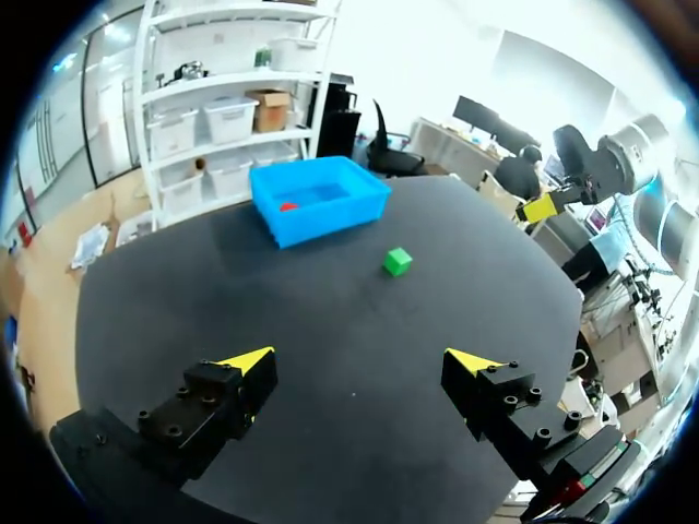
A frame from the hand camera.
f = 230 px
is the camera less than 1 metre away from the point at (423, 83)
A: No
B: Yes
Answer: A
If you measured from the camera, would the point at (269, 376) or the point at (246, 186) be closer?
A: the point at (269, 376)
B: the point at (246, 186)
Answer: A
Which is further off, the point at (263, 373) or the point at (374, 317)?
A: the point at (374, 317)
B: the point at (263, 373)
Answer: A
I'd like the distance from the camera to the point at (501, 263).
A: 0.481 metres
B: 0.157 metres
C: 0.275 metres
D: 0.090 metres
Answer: A
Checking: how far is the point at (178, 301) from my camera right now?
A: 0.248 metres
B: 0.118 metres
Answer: A
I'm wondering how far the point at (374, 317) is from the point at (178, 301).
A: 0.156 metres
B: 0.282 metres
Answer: B
